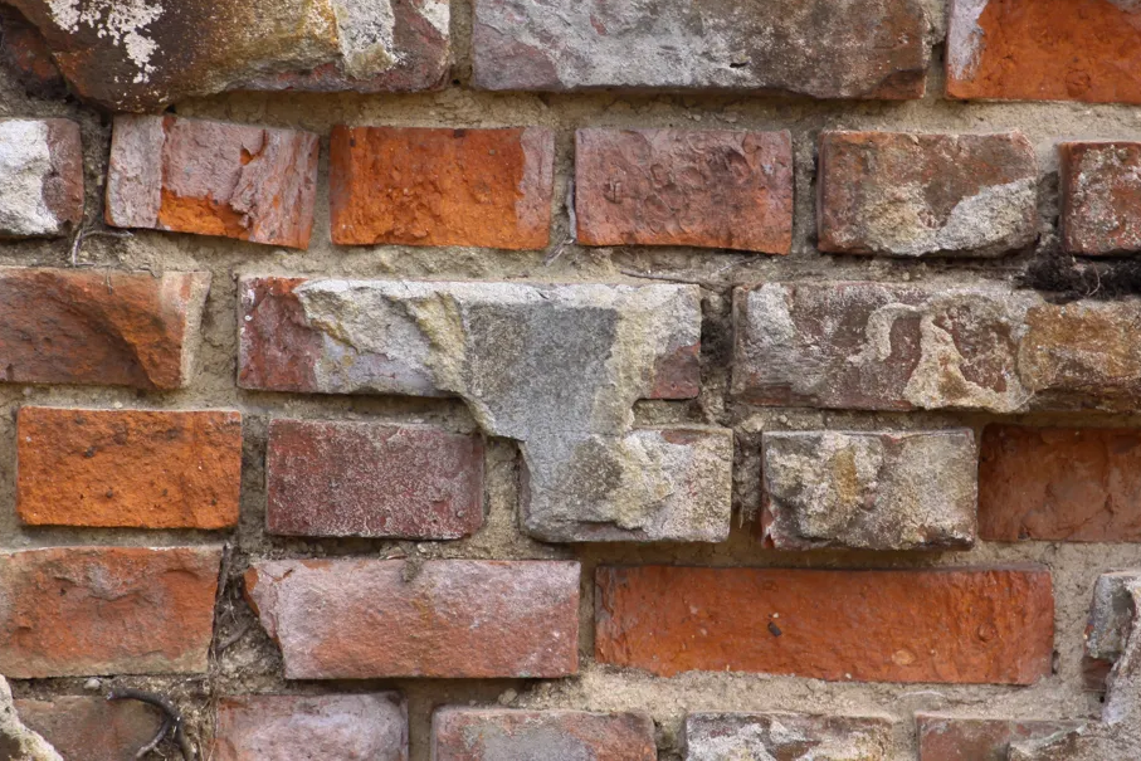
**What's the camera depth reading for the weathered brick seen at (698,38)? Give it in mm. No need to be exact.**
1041

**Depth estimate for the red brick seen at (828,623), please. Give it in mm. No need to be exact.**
1054

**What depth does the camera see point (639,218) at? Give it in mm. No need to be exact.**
1052

